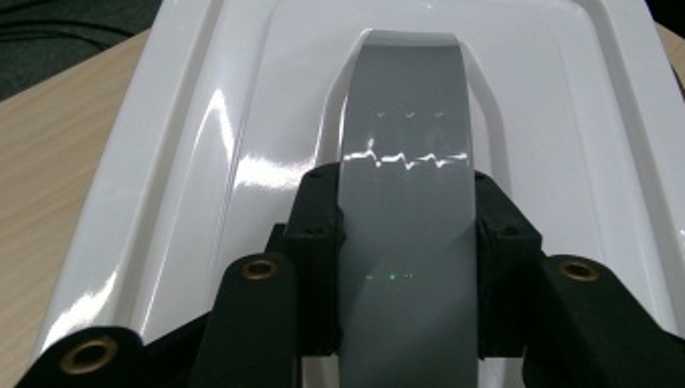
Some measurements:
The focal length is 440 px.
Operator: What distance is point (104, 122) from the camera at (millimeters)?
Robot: 322 mm.
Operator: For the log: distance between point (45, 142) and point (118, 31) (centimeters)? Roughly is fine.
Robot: 108 cm.
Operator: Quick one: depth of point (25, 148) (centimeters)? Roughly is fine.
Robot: 31 cm.
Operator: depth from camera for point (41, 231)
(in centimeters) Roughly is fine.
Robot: 28 cm.
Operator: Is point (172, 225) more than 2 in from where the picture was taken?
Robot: Yes.
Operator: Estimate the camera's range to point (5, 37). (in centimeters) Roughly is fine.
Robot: 119 cm.
